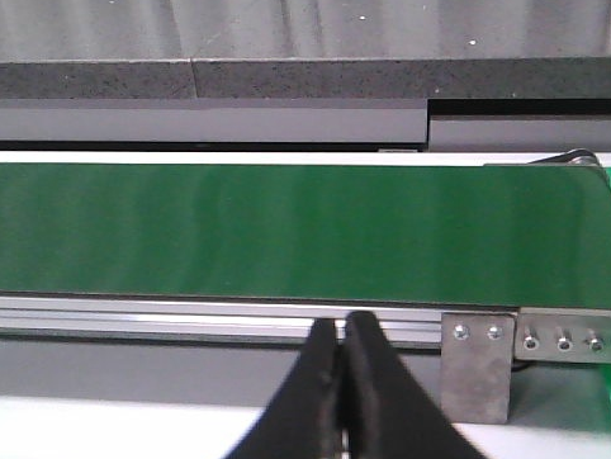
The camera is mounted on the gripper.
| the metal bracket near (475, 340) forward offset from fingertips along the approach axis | 6.2 in |
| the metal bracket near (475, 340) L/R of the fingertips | right |
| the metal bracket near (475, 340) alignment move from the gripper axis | right: 2.4 in, down: 3.9 in |
